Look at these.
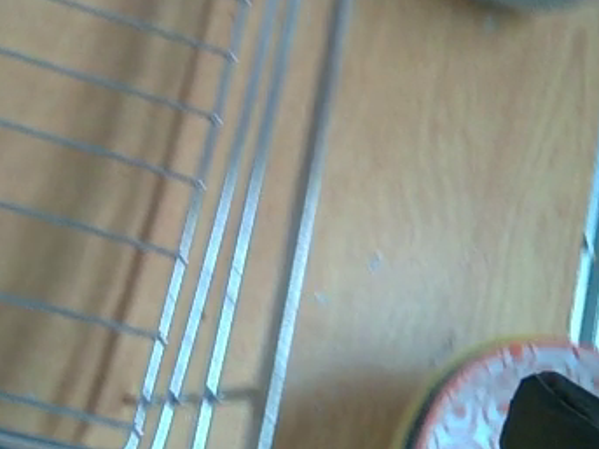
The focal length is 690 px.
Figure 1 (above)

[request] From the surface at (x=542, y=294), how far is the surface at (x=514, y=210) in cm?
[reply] 4.0 cm
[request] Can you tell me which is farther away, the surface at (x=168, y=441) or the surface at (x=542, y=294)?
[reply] the surface at (x=542, y=294)
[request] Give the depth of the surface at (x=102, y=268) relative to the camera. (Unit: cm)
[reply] 25.9 cm
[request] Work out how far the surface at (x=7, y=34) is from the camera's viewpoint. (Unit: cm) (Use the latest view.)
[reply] 27.3 cm
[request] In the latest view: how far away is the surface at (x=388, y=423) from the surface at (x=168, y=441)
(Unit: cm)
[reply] 8.8 cm
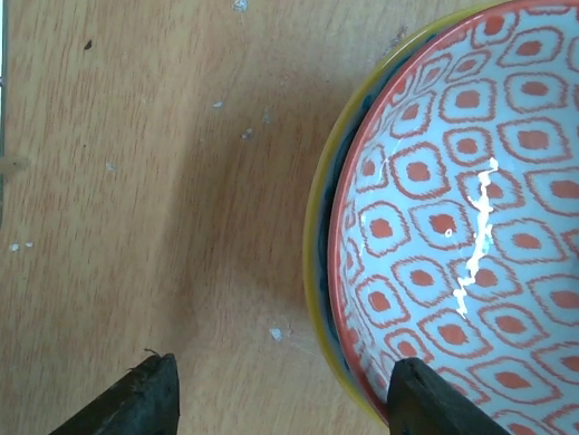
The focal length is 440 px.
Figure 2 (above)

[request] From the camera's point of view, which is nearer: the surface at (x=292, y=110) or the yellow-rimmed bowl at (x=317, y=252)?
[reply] the yellow-rimmed bowl at (x=317, y=252)
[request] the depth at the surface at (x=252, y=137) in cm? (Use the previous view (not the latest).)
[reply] 29.9 cm
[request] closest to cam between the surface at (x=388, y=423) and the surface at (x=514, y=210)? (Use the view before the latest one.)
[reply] the surface at (x=388, y=423)
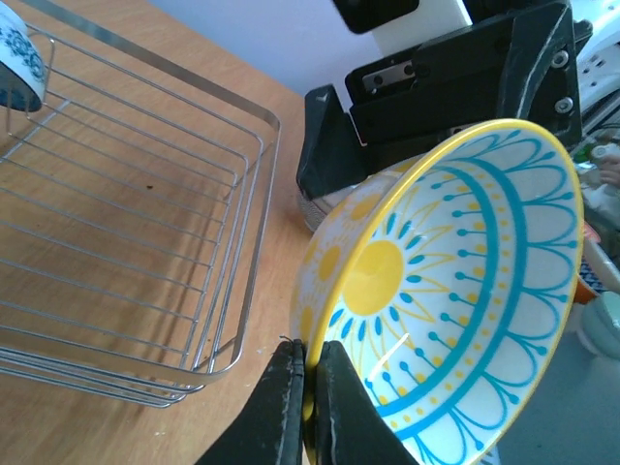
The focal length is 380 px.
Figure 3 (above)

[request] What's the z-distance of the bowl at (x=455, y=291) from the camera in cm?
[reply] 16.5 cm
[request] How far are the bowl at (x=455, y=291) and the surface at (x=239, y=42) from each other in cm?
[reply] 75.0 cm
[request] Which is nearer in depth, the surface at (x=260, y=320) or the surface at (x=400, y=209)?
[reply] the surface at (x=400, y=209)
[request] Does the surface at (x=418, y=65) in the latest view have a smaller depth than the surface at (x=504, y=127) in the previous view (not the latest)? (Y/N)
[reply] N
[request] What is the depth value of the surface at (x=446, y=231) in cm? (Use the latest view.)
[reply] 15.8 cm
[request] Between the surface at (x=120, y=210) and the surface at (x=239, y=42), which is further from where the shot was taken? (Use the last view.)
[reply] the surface at (x=239, y=42)
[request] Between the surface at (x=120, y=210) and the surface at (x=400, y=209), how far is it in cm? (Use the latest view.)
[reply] 31.6 cm
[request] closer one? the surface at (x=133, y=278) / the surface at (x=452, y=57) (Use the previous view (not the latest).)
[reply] the surface at (x=452, y=57)
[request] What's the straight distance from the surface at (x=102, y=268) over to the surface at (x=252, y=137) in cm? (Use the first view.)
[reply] 8.8 cm
